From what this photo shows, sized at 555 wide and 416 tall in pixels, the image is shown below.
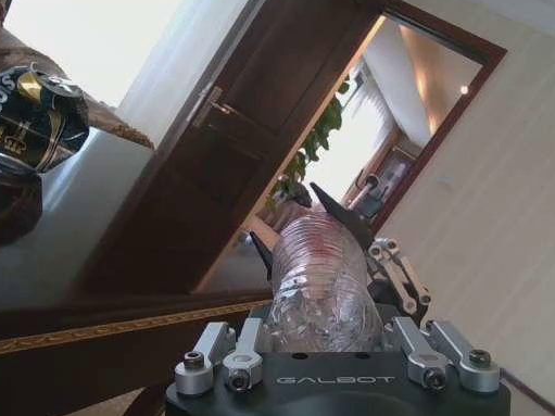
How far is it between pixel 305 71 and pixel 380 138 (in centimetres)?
193.2

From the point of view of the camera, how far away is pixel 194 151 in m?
2.310

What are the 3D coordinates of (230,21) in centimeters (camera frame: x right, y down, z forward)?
(-23.4, -94.2, 218.2)

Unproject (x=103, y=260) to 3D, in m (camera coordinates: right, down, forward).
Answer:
(-0.167, 0.050, 0.417)

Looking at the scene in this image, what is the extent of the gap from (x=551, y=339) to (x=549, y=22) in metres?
1.633

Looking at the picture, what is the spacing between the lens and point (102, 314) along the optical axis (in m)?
0.358

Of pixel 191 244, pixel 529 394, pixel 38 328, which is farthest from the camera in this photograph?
pixel 529 394

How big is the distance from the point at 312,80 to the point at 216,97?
0.653 meters

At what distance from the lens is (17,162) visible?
0.432m

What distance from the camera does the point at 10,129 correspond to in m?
0.429

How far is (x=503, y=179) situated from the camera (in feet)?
7.162

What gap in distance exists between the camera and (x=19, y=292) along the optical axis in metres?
0.306

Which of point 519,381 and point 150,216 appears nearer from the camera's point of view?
point 150,216

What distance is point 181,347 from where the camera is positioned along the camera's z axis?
0.485m

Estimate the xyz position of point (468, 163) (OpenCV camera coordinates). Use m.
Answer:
(1.036, -0.242, 2.270)

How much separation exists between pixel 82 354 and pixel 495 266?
87.06 inches

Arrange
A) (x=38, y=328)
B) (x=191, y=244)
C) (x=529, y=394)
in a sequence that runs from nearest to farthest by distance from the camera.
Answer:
(x=38, y=328) → (x=191, y=244) → (x=529, y=394)

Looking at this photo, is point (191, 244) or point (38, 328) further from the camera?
point (191, 244)

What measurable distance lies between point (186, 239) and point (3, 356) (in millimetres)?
322

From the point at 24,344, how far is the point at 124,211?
0.267 meters

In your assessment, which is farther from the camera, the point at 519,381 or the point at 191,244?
the point at 519,381

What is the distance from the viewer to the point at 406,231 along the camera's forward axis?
2.372 meters

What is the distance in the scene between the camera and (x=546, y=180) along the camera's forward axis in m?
2.093
